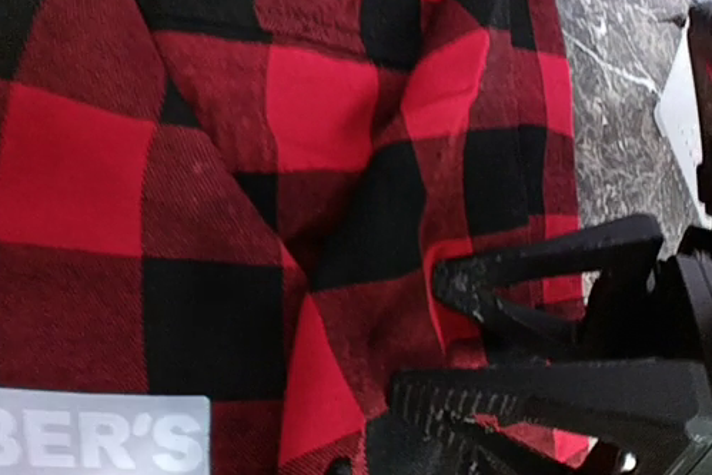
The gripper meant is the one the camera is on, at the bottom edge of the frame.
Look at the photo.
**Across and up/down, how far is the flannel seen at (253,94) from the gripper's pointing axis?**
left 4.3 centimetres; up 6.5 centimetres

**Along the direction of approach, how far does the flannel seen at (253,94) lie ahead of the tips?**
6.9 centimetres

